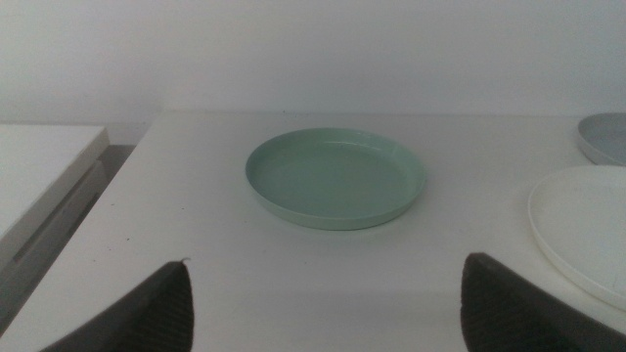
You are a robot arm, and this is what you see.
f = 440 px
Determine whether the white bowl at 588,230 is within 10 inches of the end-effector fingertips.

No.

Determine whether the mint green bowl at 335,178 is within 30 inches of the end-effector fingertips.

Yes.

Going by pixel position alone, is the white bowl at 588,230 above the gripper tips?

Yes.

